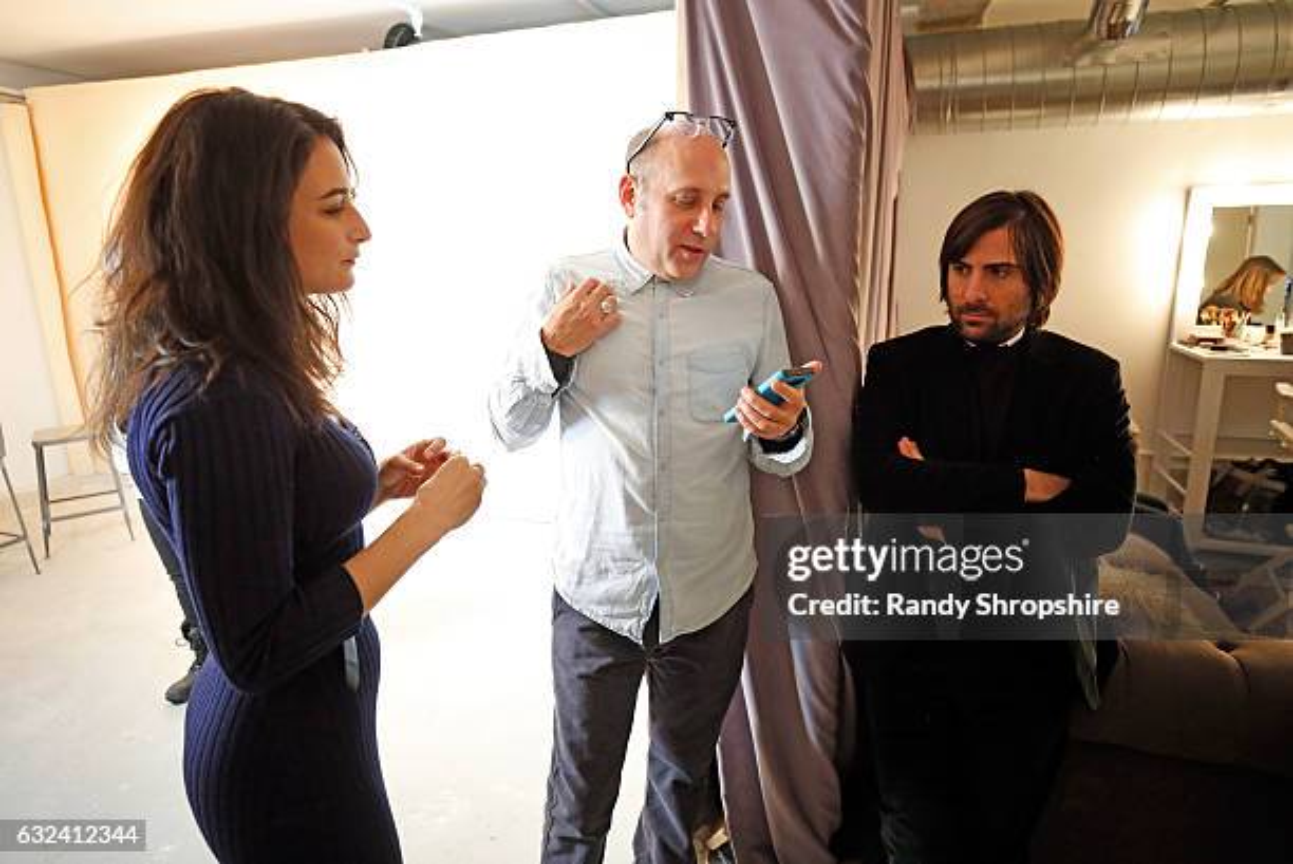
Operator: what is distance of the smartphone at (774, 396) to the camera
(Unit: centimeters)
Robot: The camera sees the smartphone at (774, 396) at a depth of 131.1 cm.
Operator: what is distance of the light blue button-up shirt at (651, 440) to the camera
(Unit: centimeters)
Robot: The camera sees the light blue button-up shirt at (651, 440) at a depth of 141.0 cm.
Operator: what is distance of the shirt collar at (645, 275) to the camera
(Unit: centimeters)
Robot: The camera sees the shirt collar at (645, 275) at a depth of 142.4 cm.
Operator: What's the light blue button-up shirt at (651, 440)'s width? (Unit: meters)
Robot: The light blue button-up shirt at (651, 440) has a width of 0.504 m.
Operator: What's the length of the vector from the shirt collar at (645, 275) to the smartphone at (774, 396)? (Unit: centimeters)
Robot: The 3D distance between the shirt collar at (645, 275) and the smartphone at (774, 396) comes to 29.4 cm.
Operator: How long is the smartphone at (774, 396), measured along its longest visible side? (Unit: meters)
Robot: The longest measurement of the smartphone at (774, 396) is around 0.142 m.
